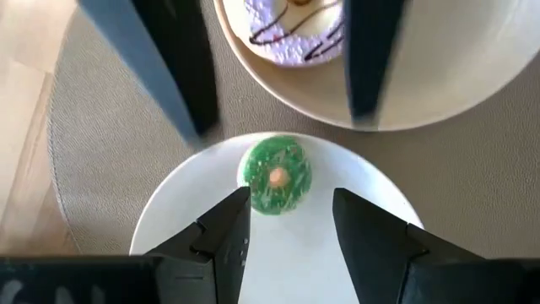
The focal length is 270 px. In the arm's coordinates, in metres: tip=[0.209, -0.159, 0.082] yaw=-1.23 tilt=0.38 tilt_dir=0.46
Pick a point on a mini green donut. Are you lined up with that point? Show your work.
Mini green donut: pixel (274, 170)
Going straight down, the gripper lands at: (293, 189)
Error right in the image ≈ -0.011 m
Error up in the image ≈ 0.011 m
Image right, in the arm's axes = (cos(yaw), sin(yaw)) = (cos(-1.23), sin(-1.23)) = (0.334, -0.942)
Image up, in the arm's axes = (-sin(yaw), cos(yaw)) = (0.942, 0.334)
Move = error right · image right + error up · image up = -0.011 · (0.334, -0.942) + 0.011 · (0.942, 0.334) = (0.007, 0.014) m
New position = tip + move = (0.209, -0.159) + (0.007, 0.014) = (0.216, -0.145) m
Length of the move = √(0.007² + 0.014²) = 0.016 m
Lined up (within 0.02 m)? 0.016 < 0.02, so yes
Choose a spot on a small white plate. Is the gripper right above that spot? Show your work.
Small white plate: pixel (297, 274)
Going straight down, the gripper lands at: (293, 189)
Error right in the image ≈ 0.004 m
Error up in the image ≈ -0.062 m
Image right, in the arm's axes = (cos(yaw), sin(yaw)) = (cos(-1.23), sin(-1.23)) = (0.334, -0.942)
Image up, in the arm's axes = (-sin(yaw), cos(yaw)) = (0.942, 0.334)
Move = error right · image right + error up · image up = 0.004 · (0.334, -0.942) + (-0.062) · (0.942, 0.334) = (-0.057, -0.024) m
New position = tip + move = (0.209, -0.159) + (-0.057, -0.024) = (0.152, -0.183) m
Length of the move = √((-0.057)² + (-0.024)²) = 0.062 m
Lined up (within 0.02 m)? 0.062 ≥ 0.02, so no
